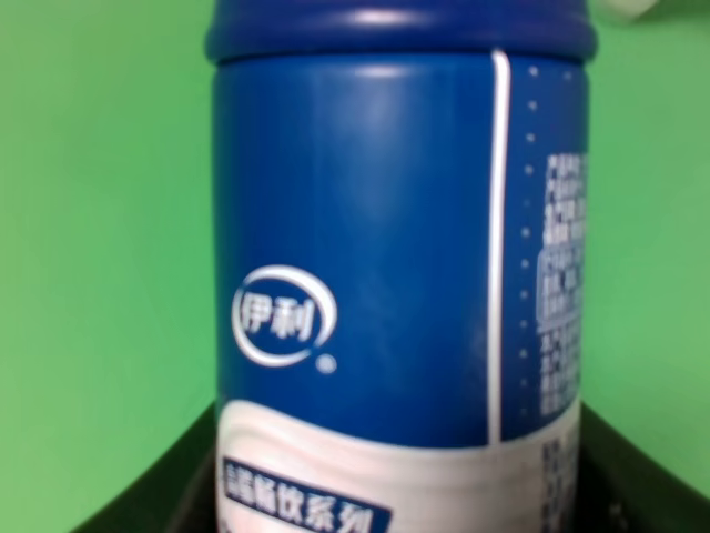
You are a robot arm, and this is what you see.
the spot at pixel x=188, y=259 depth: 241mm
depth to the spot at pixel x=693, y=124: 311mm
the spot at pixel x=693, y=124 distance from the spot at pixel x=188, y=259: 234mm
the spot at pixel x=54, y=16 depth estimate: 252mm
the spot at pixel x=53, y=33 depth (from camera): 250mm
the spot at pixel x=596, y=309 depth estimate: 275mm
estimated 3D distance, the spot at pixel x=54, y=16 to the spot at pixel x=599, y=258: 233mm
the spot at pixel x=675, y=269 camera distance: 288mm
